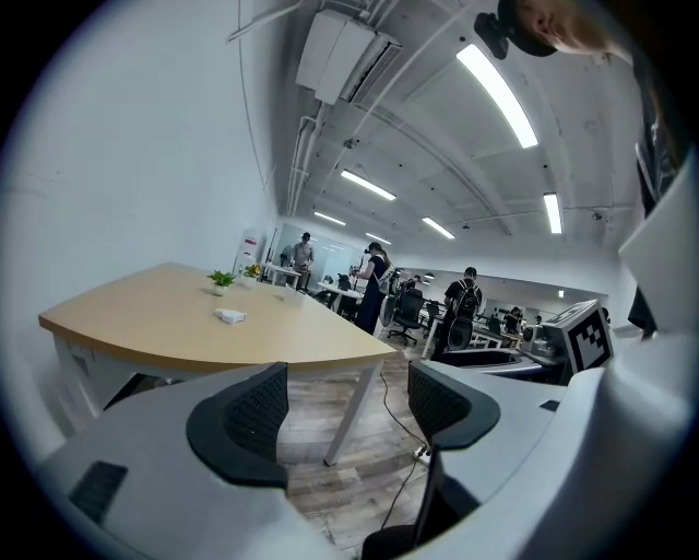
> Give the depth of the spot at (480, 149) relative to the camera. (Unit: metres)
1.846 metres
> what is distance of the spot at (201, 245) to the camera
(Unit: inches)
48.9 inches
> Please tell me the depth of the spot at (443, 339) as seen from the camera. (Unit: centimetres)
227.6 centimetres
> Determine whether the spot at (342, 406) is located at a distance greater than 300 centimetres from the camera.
no
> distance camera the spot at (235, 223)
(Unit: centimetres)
199.2 centimetres
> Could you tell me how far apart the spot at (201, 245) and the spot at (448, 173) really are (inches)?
177.1 inches
